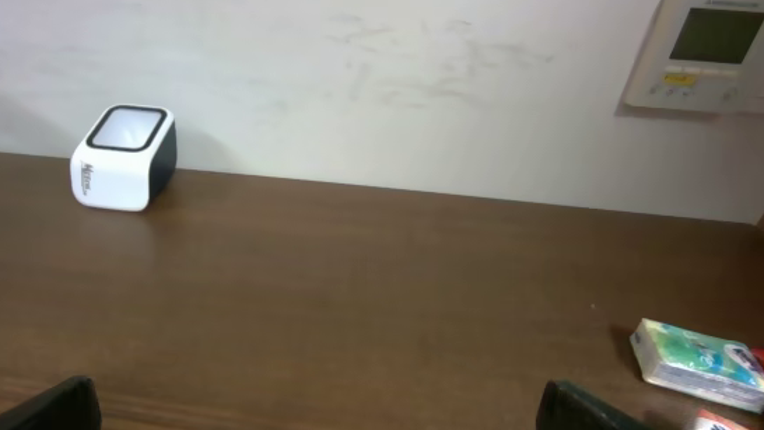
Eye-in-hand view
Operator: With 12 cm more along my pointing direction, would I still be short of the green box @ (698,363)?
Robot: yes
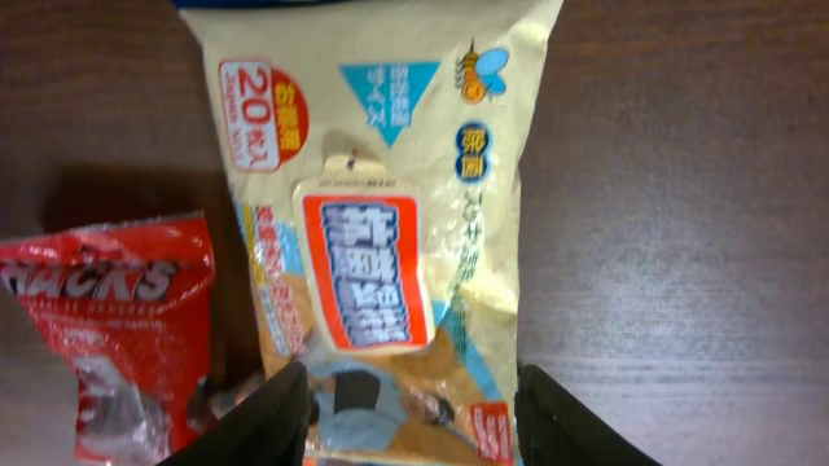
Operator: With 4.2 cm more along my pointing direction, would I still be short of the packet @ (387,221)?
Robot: yes
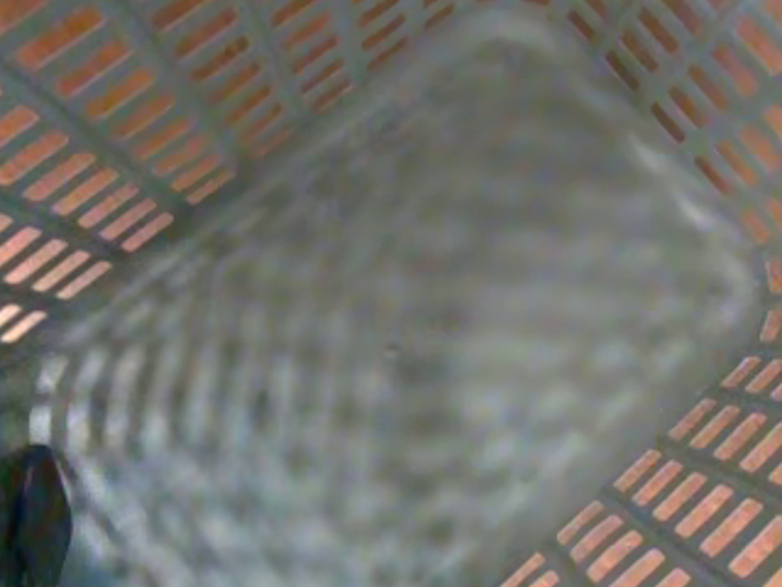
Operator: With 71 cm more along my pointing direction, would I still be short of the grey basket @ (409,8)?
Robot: no
